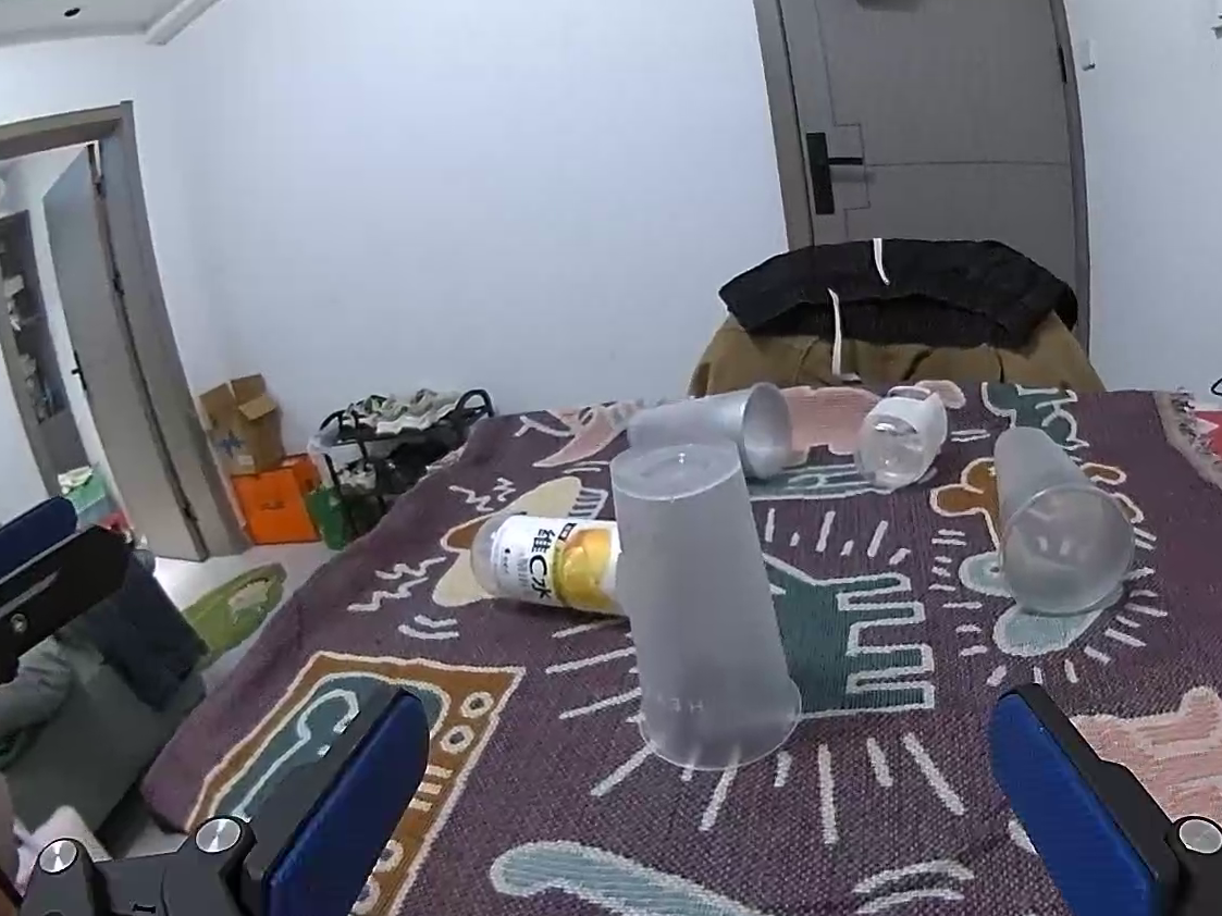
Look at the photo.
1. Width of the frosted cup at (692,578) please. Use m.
Approximately 0.066 m
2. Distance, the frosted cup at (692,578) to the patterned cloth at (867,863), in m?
Approximately 0.147 m
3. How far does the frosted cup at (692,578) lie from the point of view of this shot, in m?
Approximately 0.284 m
